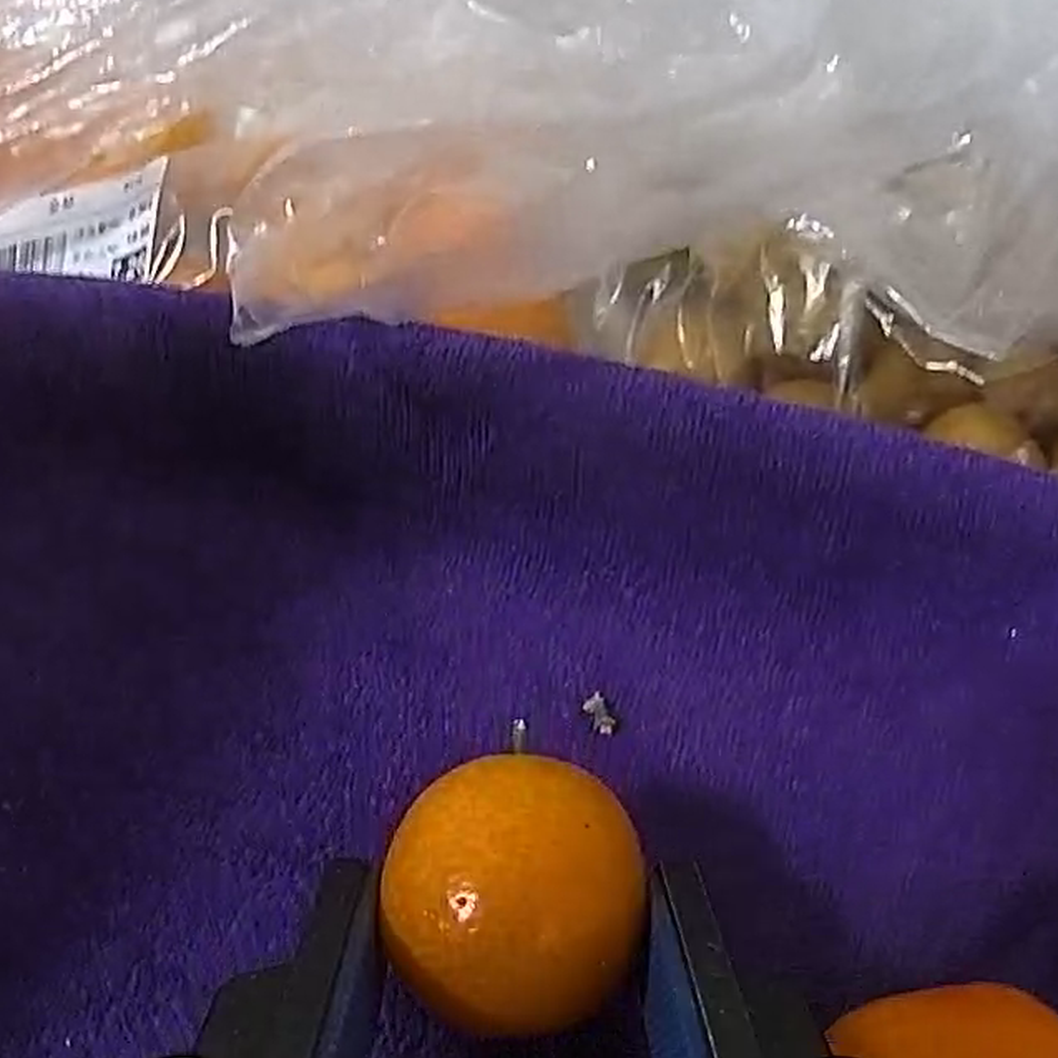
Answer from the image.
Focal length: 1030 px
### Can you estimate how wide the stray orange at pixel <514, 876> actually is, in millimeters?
29 millimeters

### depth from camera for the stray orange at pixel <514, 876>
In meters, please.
0.104 meters

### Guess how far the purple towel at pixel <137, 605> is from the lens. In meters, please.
0.166 meters

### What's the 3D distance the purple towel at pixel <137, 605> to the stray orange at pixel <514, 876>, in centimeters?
9.4 centimeters

